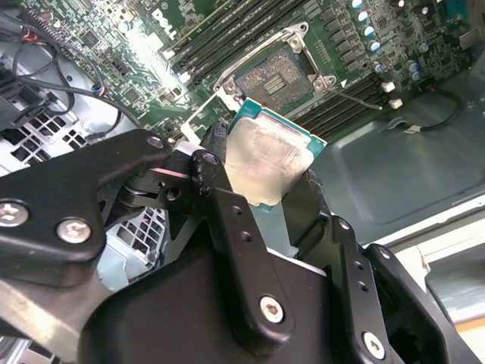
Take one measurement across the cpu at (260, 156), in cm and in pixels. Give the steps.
True size ≈ 4.2 cm
Endpoints: (226, 137), (298, 178)
Size in pixels = √((298 − 226)² + (178 − 137)²) = 83 px
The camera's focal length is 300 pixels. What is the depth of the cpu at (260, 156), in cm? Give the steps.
Depth = focal length × true size ÷ size in pixels = 300 × 4.2 ÷ 83 = 15.2 cm
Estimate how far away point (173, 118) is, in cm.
31.2
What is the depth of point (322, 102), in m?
0.30
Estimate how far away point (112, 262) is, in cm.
32.0
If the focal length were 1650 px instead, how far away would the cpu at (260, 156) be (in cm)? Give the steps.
Depth = focal length × true size ÷ size in pixels = 1650 × 4.2 ÷ 83 = 83.5 cm
